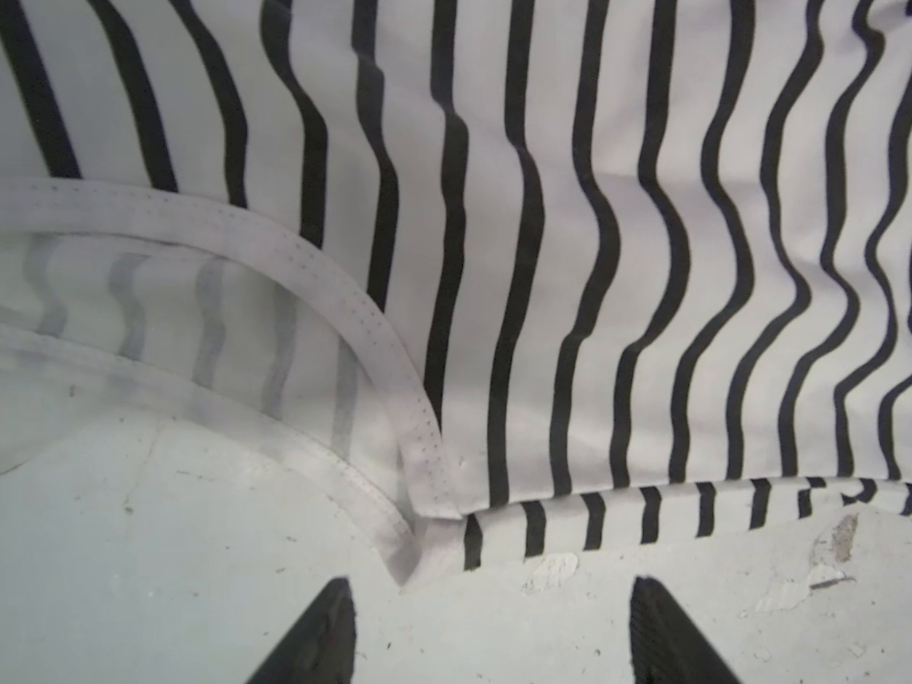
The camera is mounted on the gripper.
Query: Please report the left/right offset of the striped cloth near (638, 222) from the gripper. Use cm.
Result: 4.1 to the right
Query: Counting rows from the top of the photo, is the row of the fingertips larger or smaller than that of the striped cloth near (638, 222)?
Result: larger
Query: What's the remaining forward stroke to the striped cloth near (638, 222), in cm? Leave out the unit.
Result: 7.3
